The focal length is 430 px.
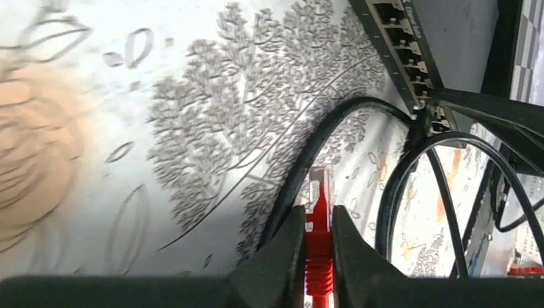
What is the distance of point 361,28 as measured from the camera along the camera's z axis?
0.560ft

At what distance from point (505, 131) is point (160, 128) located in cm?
15.8

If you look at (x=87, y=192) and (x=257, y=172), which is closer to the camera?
(x=87, y=192)

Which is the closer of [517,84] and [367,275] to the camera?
[367,275]

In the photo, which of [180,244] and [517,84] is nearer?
[180,244]

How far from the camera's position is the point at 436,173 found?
9.42 inches

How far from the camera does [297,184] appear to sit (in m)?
0.146

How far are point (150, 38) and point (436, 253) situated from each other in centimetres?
30.6

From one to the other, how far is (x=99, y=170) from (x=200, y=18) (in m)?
0.042

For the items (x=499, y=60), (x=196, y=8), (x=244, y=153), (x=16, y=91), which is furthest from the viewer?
(x=499, y=60)

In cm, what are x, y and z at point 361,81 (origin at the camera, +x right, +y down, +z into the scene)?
(3.8, -3.0, 17.8)

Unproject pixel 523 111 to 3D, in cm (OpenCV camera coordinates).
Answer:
(10.1, -1.7, 16.2)

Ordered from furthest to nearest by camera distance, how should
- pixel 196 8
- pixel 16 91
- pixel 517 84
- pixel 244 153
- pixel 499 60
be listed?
pixel 517 84 → pixel 499 60 → pixel 244 153 → pixel 196 8 → pixel 16 91

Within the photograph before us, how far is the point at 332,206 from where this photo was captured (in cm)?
14.3

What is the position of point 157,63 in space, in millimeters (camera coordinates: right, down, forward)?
(-25, -20, 98)

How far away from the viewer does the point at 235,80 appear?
0.386 ft

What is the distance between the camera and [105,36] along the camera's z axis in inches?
3.43

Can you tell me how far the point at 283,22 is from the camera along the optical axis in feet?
0.427

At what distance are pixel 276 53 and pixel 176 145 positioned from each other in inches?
1.75

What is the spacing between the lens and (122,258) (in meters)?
0.098

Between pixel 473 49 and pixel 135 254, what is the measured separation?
0.204 metres

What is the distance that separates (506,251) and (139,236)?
0.902 m

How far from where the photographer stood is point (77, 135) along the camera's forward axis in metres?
0.086
